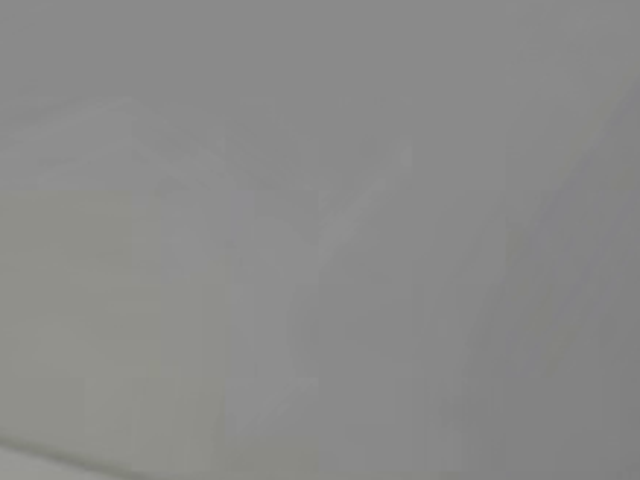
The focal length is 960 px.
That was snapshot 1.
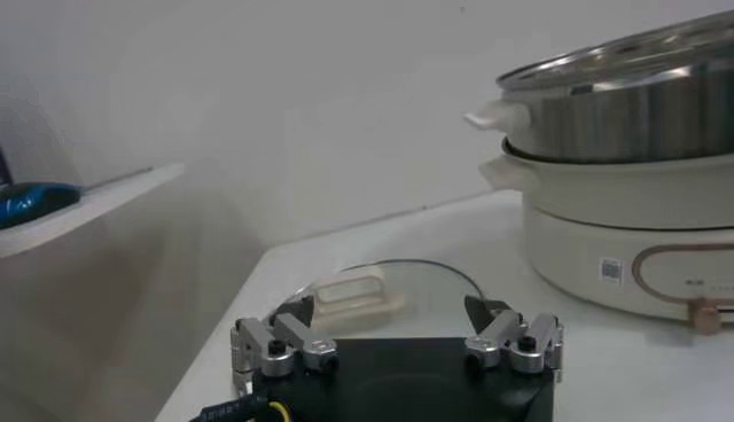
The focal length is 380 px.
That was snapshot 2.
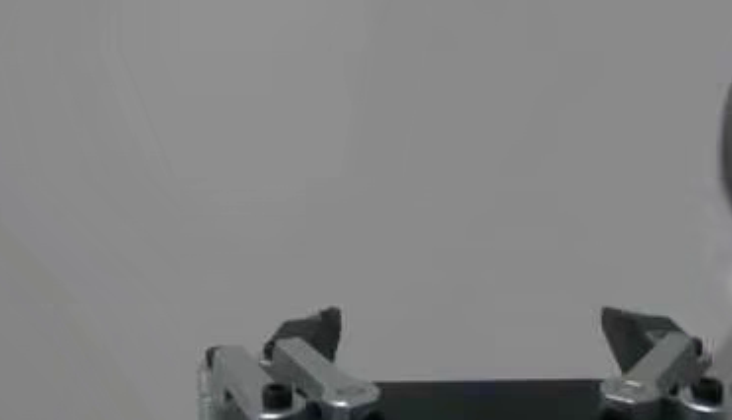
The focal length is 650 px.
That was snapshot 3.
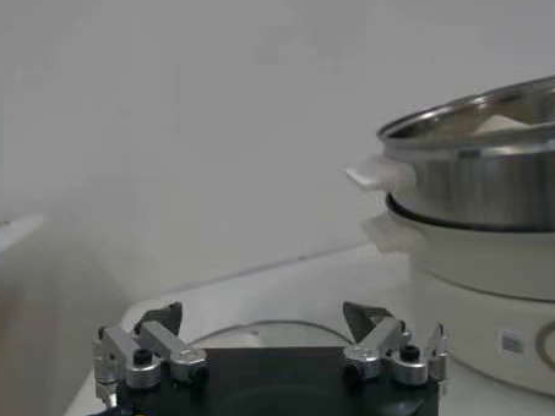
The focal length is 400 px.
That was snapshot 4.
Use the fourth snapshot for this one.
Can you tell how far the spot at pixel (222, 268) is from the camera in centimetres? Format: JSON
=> {"answer_cm": 71.9}
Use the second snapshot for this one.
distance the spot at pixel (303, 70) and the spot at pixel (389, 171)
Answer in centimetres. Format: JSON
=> {"answer_cm": 23.2}
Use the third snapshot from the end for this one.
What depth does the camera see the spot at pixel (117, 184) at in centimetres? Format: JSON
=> {"answer_cm": 55.6}
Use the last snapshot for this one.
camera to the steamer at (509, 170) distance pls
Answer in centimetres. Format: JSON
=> {"answer_cm": 27.9}
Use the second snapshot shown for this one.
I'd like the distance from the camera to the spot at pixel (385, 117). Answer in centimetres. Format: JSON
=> {"answer_cm": 66.9}
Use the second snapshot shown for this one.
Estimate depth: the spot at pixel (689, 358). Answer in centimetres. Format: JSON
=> {"answer_cm": 27.6}
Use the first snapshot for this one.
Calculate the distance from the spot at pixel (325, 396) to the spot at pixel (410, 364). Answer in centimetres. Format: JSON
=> {"answer_cm": 5.4}
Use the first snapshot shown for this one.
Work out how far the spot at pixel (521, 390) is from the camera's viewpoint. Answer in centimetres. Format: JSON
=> {"answer_cm": 53.2}
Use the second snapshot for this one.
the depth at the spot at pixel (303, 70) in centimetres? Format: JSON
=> {"answer_cm": 64.4}
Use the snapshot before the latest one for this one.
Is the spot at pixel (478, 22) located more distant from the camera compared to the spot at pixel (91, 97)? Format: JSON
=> {"answer": false}
